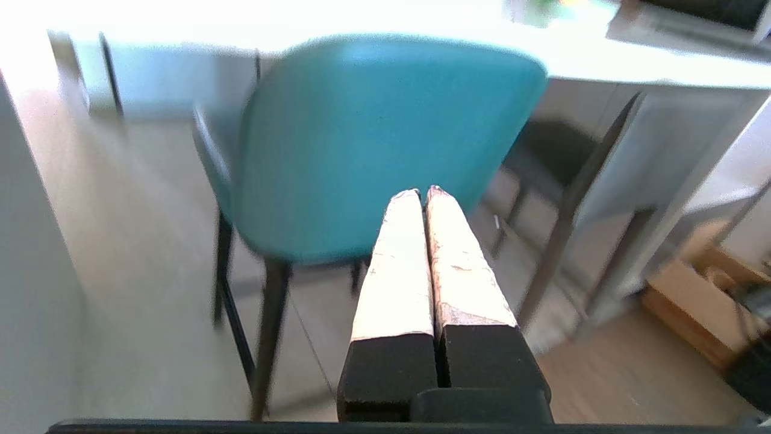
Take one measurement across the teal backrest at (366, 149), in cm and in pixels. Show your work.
Physical span: about 33.5 cm
Edge pixels: (238, 149), (508, 149)
Apparent span = 508 - 238 = 270 px
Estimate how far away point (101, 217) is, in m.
1.318
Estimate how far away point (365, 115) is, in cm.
37.6
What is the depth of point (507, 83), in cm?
43.3
